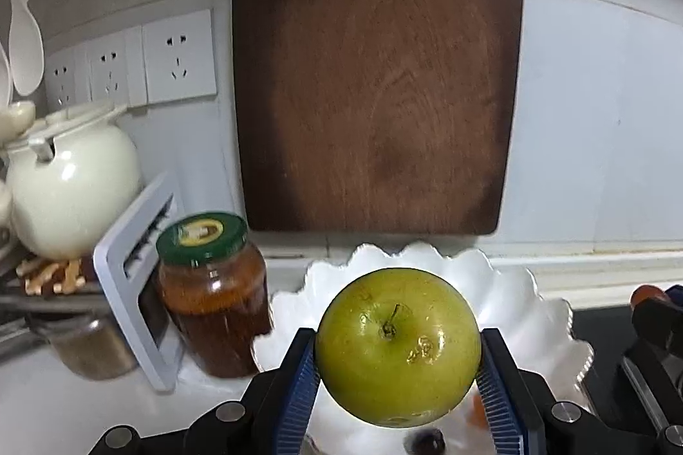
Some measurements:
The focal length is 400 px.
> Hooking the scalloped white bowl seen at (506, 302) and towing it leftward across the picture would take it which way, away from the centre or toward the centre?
Toward the centre.
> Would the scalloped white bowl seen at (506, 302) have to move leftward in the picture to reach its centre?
Yes.
